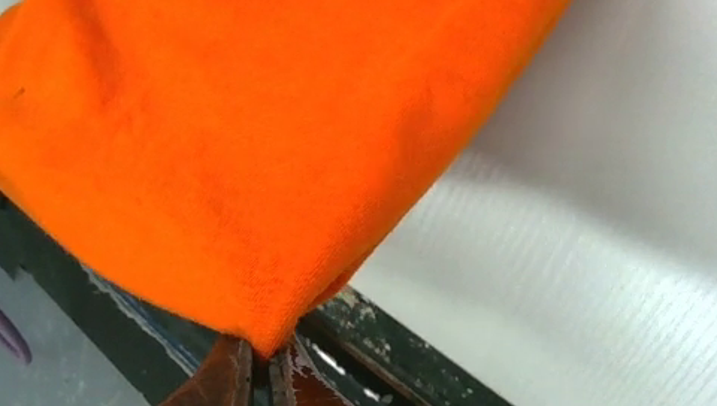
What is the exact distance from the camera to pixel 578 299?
213 millimetres

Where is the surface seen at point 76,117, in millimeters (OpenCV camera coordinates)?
(-90, -28, 198)

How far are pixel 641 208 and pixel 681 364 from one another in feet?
0.16

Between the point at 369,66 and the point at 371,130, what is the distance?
0.94 inches

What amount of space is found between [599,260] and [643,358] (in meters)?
0.03

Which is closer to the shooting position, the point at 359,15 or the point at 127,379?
the point at 359,15

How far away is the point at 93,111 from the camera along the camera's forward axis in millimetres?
200

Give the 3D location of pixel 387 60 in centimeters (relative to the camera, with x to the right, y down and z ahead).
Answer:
(0.8, -4.2, 19.9)

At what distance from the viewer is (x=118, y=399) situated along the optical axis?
37.7cm

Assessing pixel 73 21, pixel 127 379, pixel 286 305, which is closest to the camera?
pixel 286 305

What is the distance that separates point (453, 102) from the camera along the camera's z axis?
7.49 inches

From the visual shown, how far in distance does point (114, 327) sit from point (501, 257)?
0.24 metres

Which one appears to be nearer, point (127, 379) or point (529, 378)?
point (529, 378)

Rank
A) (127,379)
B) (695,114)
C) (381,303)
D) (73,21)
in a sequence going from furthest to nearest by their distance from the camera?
1. (127,379)
2. (381,303)
3. (73,21)
4. (695,114)

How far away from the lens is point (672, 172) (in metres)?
0.19

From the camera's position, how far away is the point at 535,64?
0.676ft

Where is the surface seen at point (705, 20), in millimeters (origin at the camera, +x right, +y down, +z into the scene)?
(88, -47, 180)

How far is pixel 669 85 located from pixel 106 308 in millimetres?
304

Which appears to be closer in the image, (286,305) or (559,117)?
(286,305)

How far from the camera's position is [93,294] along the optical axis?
0.37 m

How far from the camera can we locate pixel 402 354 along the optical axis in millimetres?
256

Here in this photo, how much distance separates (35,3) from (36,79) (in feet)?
0.13

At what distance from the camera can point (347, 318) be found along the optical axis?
0.27 meters
